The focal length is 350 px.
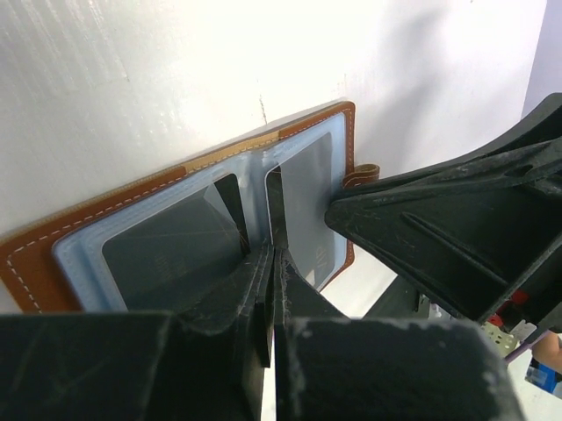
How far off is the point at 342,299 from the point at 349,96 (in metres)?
0.134

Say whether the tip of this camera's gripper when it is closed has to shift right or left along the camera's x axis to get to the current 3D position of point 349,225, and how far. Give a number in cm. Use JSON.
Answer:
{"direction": "right", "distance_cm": 3.4}

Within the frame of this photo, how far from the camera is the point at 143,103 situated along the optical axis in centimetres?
10.2

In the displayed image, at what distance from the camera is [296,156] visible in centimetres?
14.8

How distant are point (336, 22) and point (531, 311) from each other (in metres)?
0.149

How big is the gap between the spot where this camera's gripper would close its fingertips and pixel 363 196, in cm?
4.8

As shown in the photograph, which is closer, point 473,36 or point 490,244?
point 490,244

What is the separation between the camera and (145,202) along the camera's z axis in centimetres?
10.5

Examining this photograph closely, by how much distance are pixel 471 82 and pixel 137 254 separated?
1.050 feet

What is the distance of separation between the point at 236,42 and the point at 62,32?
0.054m

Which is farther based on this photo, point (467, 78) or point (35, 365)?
point (467, 78)

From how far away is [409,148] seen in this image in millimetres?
247

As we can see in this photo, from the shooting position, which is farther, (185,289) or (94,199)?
(185,289)

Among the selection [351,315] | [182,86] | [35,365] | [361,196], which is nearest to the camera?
[35,365]

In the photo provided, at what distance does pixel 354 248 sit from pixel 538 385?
2.826 meters

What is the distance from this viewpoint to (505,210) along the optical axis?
0.133 meters

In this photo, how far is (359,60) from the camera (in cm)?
17.4

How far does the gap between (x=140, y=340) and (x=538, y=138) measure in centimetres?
18.4

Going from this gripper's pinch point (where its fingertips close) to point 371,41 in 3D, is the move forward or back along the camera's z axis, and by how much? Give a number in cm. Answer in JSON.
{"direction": "forward", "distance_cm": 2.8}

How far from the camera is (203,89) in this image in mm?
115

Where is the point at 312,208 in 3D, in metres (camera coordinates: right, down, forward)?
(0.013, -0.003, 0.170)

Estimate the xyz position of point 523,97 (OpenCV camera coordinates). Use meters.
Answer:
(0.339, -0.165, 0.482)

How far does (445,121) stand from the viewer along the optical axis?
0.284 meters

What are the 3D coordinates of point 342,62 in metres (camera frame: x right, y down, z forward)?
(0.027, -0.073, 0.164)

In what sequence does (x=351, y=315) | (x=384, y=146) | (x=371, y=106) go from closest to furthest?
(x=371, y=106)
(x=384, y=146)
(x=351, y=315)

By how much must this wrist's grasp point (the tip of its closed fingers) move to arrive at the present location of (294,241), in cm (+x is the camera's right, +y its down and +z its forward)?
(0.9, -0.3, 1.7)

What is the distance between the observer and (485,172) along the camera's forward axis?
0.137 m
